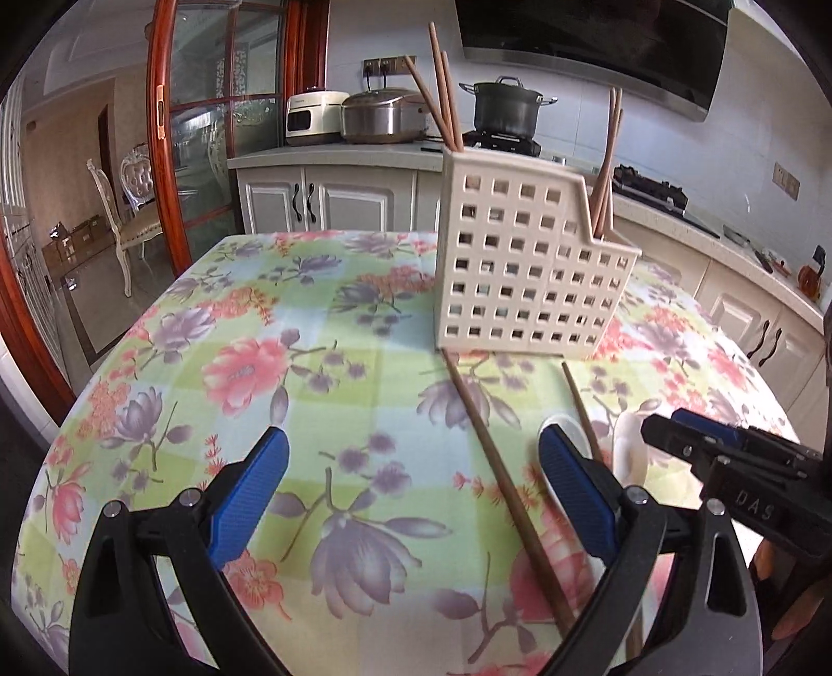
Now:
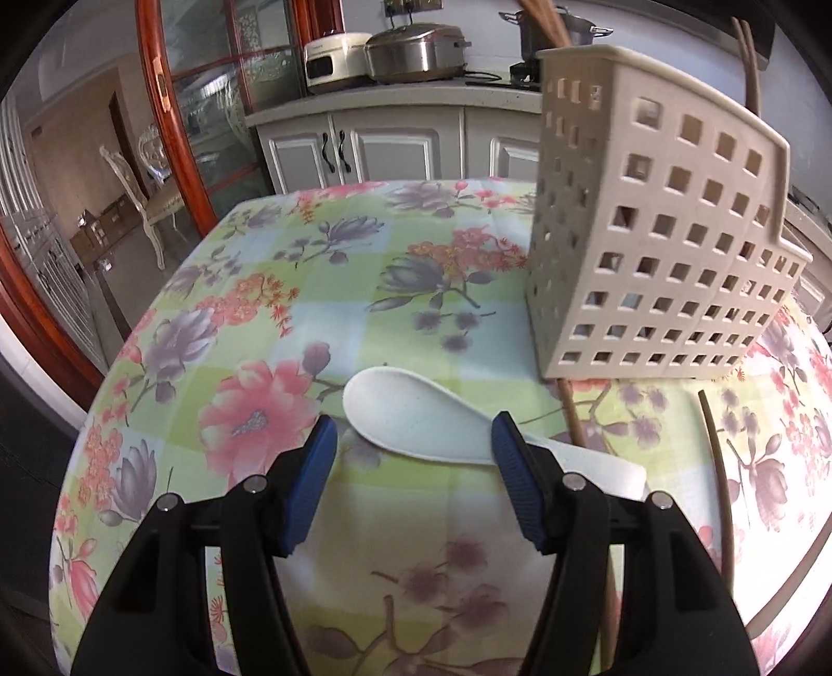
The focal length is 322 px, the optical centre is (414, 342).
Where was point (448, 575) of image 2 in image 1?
[369, 454]
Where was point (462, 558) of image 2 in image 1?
[379, 444]
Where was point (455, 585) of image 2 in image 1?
[373, 461]
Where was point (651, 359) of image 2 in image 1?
[514, 334]
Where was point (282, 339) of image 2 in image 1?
[266, 327]
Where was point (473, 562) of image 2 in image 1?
[386, 447]
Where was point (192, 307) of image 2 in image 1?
[193, 306]
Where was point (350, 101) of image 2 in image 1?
[321, 157]
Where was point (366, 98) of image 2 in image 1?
[335, 156]
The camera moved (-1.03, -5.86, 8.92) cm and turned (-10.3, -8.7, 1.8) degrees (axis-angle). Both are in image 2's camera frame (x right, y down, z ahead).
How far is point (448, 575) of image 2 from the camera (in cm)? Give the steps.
Match in image 1: (369, 454)
Lens distortion: too large to triangulate
Depth ≈ 10.1 cm
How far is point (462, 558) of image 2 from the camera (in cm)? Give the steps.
Match in image 1: (379, 444)
Lens distortion: too large to triangulate
Depth ≈ 10.6 cm
